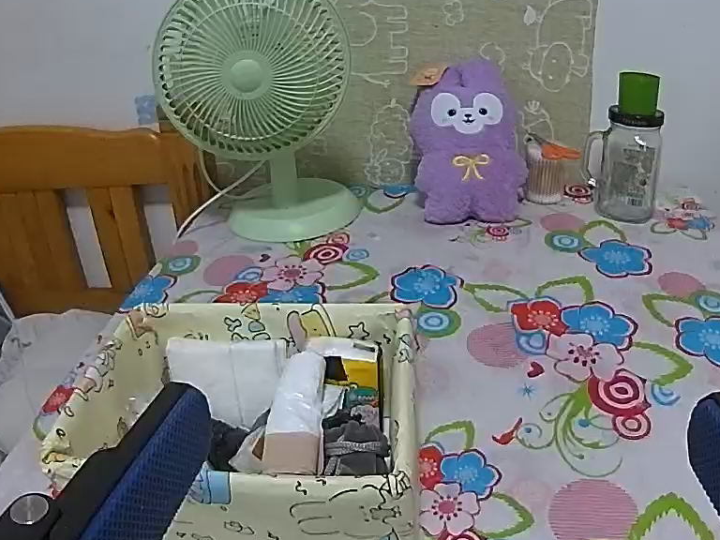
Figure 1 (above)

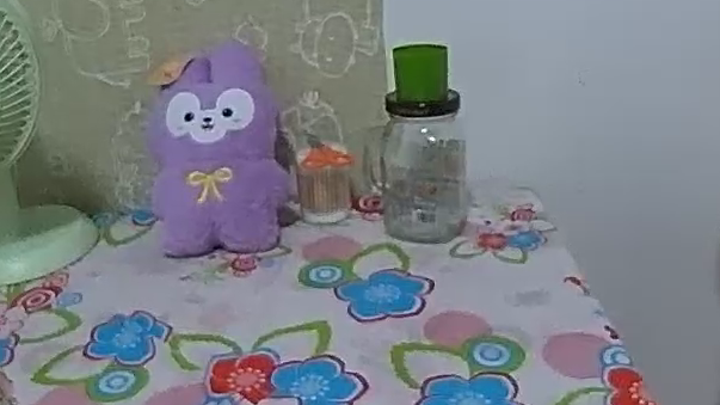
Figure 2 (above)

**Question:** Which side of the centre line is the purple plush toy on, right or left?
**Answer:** left

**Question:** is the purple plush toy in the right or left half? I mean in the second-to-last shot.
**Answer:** right

